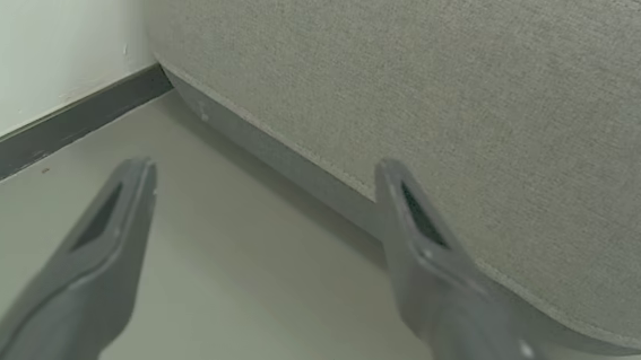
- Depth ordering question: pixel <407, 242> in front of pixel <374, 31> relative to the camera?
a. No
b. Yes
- b. Yes
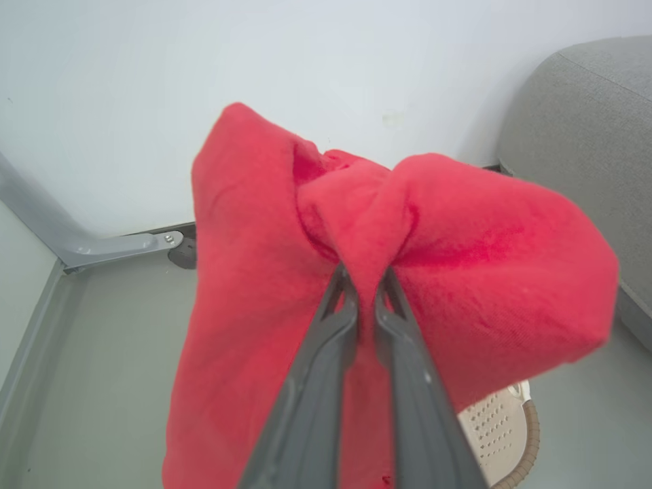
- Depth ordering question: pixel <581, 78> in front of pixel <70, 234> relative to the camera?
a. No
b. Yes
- b. Yes
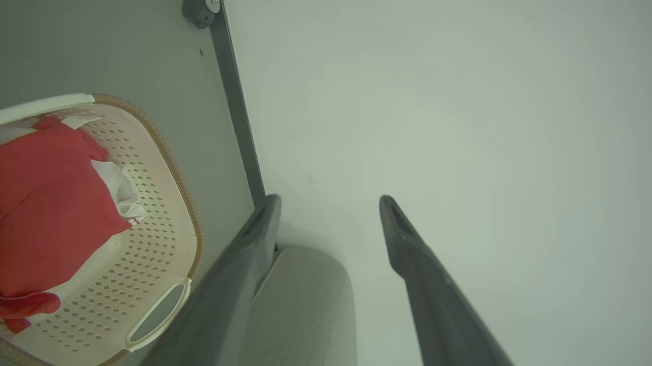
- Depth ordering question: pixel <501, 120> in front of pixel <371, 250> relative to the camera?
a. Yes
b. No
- a. Yes
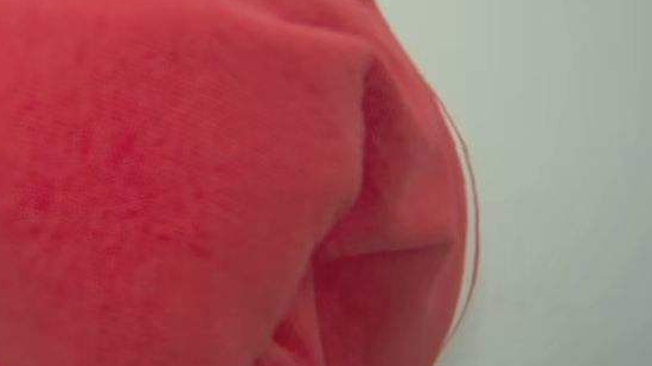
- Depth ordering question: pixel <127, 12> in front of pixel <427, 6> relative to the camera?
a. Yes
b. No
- a. Yes
